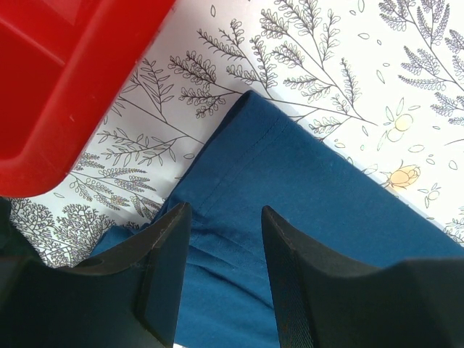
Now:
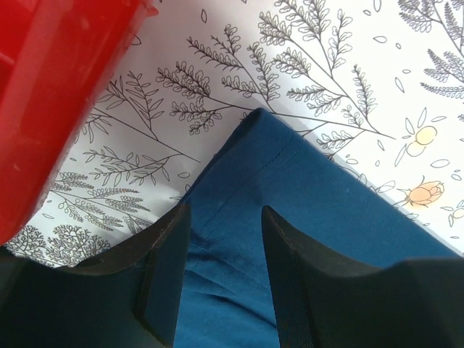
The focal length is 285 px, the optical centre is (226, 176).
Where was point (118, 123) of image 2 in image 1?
[131, 106]
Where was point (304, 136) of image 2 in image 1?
[297, 121]
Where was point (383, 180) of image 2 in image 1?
[368, 164]
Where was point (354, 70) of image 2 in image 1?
[341, 62]
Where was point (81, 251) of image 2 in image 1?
[88, 230]
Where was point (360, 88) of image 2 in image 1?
[347, 78]
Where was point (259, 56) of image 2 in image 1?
[260, 48]
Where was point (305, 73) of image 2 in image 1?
[300, 64]
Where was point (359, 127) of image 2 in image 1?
[346, 113]
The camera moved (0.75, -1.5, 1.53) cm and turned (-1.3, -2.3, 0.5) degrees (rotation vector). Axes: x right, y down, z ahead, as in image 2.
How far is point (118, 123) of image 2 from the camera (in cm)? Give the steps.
Match in image 1: (131, 106)
Lens distortion: small
Corrected for the turn = (131, 106) rotated by (1.3, 2.3, -0.5) degrees = (142, 101)
Shift in x = 142 - 118 = 24 px
Pixels from centre = 142 - 226 = -84 px
Depth = (focal length × move right - pixels from centre × move ahead) / shift = (285 × 0.75 - (-84) × 1.53) / 24 = (213.75 - (-128.52)) / 24 = 342.27 / 24 = 14.3 cm
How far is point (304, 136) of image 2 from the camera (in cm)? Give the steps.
Match in image 1: (297, 121)
Lens distortion: small
Corrected for the turn = (297, 121) rotated by (1.3, 2.3, -0.5) degrees = (309, 113)
Shift in y = 113 - 136 = -23 px
Pixels from centre = 113 - 176 = -63 px
Depth = (focal length × move down - pixels from centre × move ahead) / shift = (285 × (-1.5) - (-63) × 1.53) / (-23) = (-427.5 - (-96.39)) / (-23) = -331.11 / (-23) = 14.4 cm
